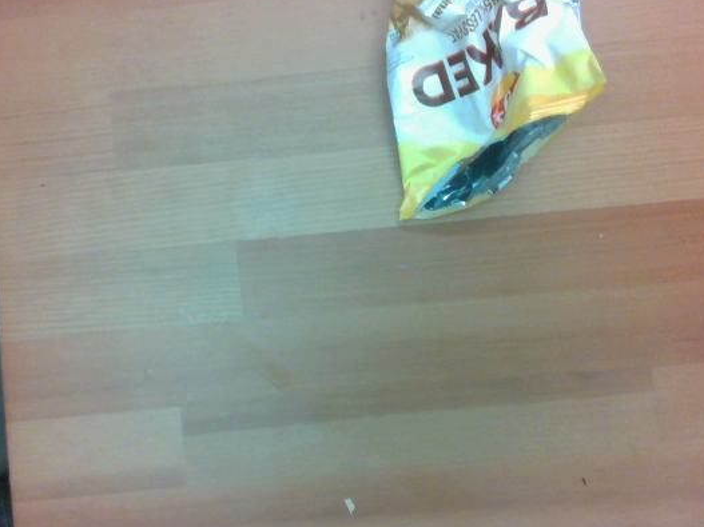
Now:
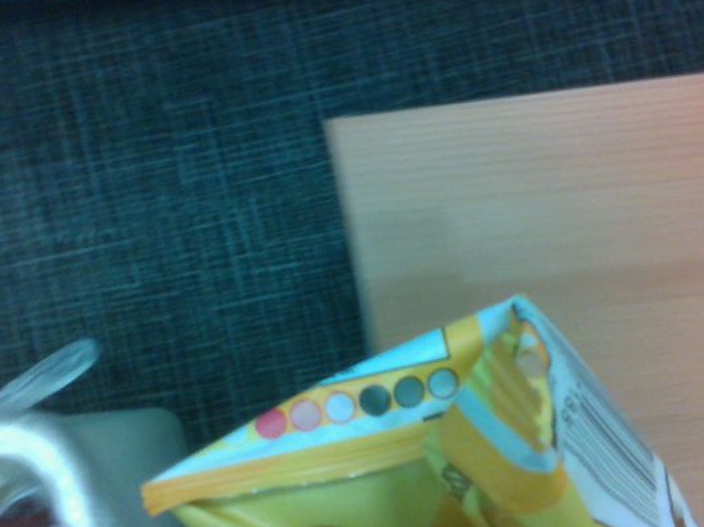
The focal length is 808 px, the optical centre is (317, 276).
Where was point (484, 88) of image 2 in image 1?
out of view
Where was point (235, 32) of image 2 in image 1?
out of view
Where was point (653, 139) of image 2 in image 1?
out of view
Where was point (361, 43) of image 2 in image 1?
out of view
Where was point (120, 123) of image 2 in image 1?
out of view
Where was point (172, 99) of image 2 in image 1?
out of view
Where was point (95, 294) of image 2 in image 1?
out of view
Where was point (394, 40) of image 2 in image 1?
out of view
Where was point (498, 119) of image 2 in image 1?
out of view
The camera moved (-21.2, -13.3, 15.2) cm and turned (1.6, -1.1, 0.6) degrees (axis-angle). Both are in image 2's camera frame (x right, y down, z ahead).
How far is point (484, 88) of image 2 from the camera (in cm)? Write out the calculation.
In image 1: out of view, so can't triangulate
Estimated depth ~ 44.4 cm
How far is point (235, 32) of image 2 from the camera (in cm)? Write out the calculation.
In image 1: out of view, so can't triangulate
Estimated depth ~ 44.7 cm
